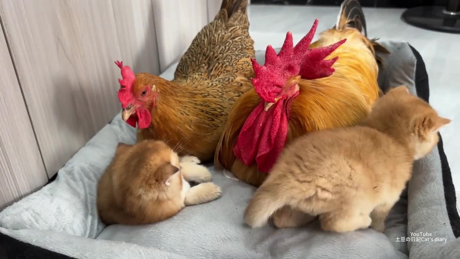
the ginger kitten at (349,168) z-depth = 55.3 cm
